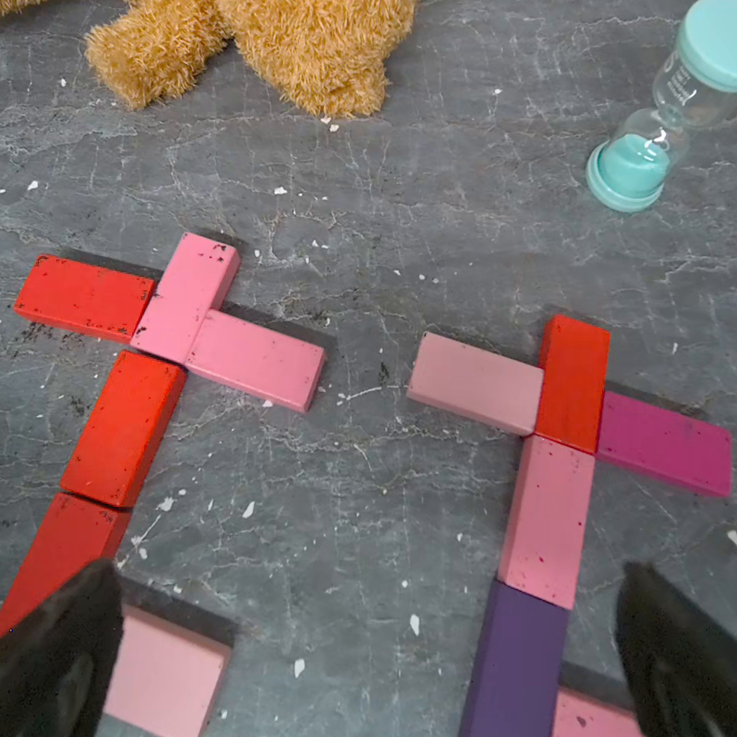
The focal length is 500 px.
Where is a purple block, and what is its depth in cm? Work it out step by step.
Position in the image: (509, 713)
Edges: (474, 662), (559, 679)
Apparent span = sqrt((559 - 474)^2 + (679 - 662)^2) = 87 px
True span ≈ 3.3 cm
Depth = focal length * true span / apparent span = 500 * 3.3 / 87 = 19.0 cm
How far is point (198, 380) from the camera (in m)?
0.25
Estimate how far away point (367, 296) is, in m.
0.27
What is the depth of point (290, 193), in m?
0.28
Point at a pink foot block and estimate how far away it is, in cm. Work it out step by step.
Position in the image: (474, 383)
Edges: (414, 364), (538, 405)
Apparent span = sqrt((538 - 414)^2 + (405 - 364)^2) = 131 px
True span ≈ 6.1 cm
Depth = focal length * true span / apparent span = 500 * 6.1 / 131 = 23.3 cm
